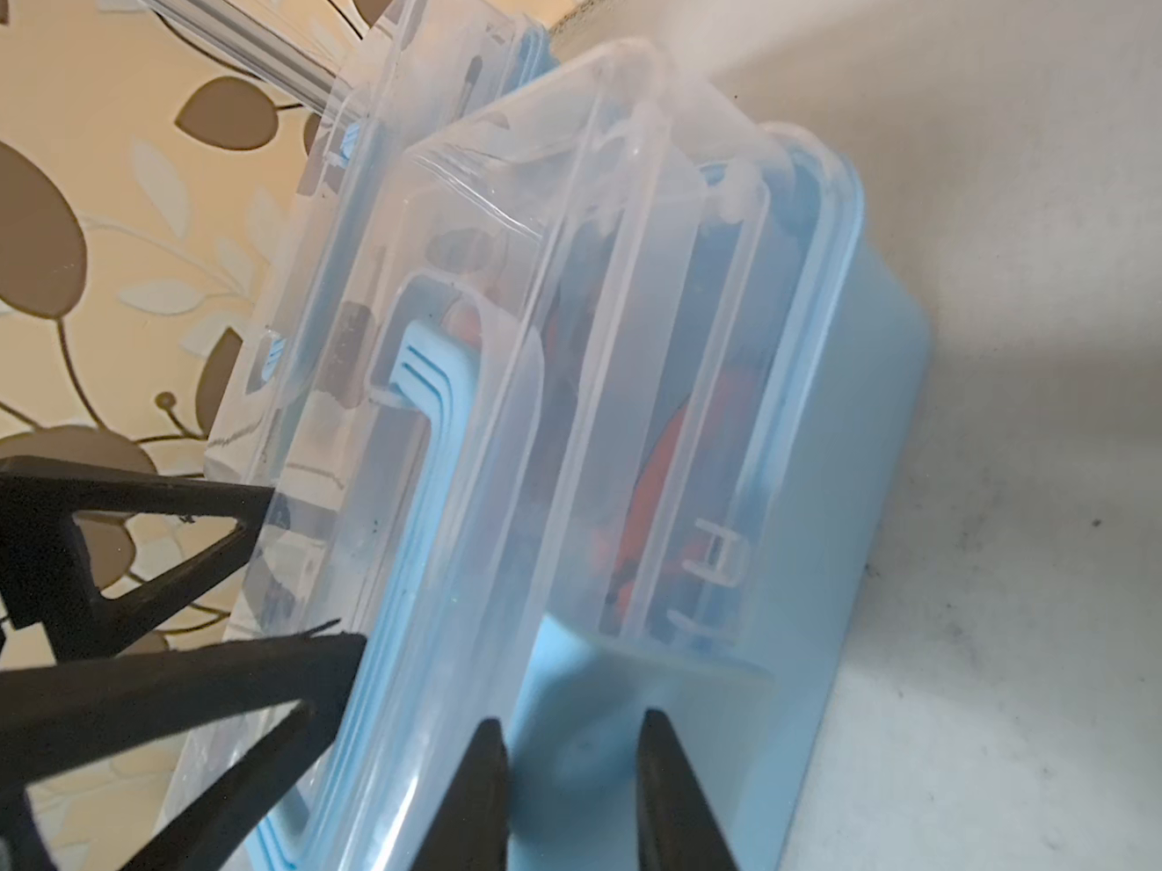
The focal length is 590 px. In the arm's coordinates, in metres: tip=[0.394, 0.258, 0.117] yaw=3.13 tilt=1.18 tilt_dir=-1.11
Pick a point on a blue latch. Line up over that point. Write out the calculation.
Blue latch: pixel (659, 685)
Spot straight below the gripper: (553, 758)
Error right in the picture: about 0.014 m
Error up in the picture: about 0.010 m
Picture right, in the arm's axes = (cos(yaw), sin(yaw)) = (cos(3.13), sin(3.13)) = (-1.000, 0.012)
Picture up, in the arm's axes = (-sin(yaw), cos(yaw)) = (-0.012, -1.000)
Move = error right * picture right + error up * picture up = 0.014 * (-1.000, 0.012) + 0.010 * (-0.012, -1.000) = (-0.014, -0.010) m
Goal = tip + move = (0.394, 0.258) + (-0.014, -0.010) = (0.380, 0.248) m
Length of the move = sqrt((-0.014)^2 + (-0.010)^2) = 0.017 m
Lined up before moving (within 0.02 m)? 0.017 < 0.02, so yes
